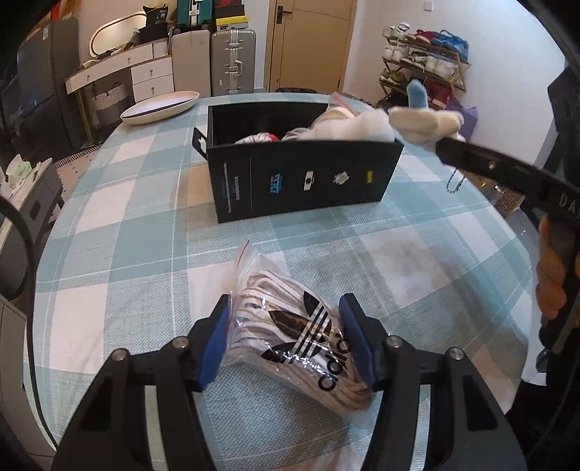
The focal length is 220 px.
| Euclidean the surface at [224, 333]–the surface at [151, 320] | 73 mm |
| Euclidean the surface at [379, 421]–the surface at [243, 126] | 278 mm |
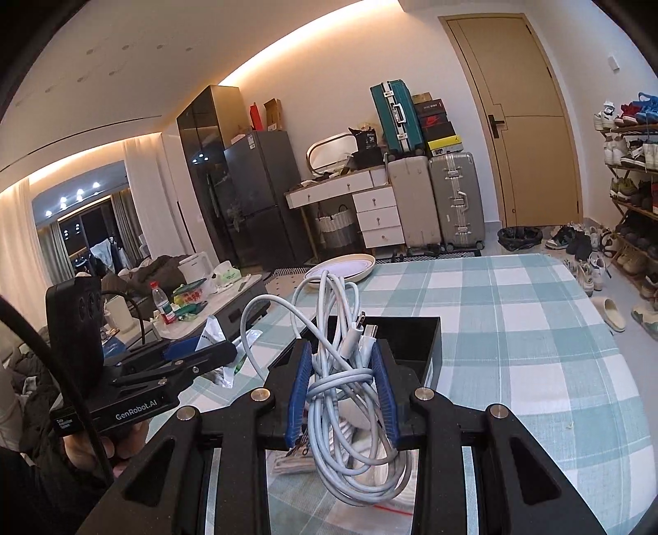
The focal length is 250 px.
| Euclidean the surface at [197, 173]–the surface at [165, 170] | 779 mm |
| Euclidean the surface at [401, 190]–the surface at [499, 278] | 1501 mm |
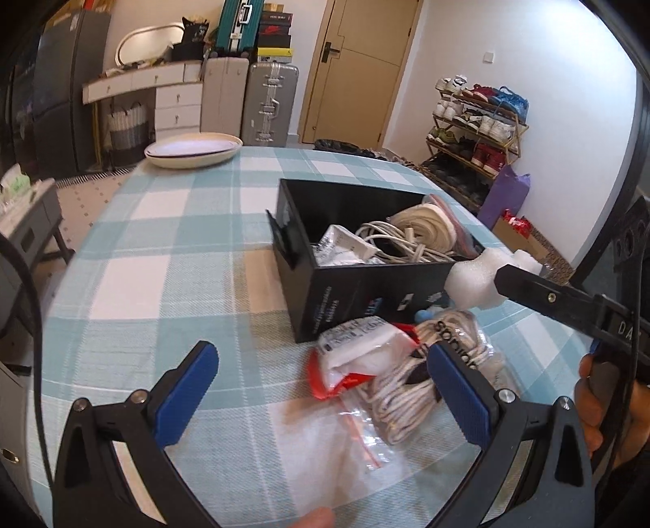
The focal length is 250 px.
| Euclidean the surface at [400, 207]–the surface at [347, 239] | 85 mm |
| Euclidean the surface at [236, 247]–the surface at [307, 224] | 76 mm |
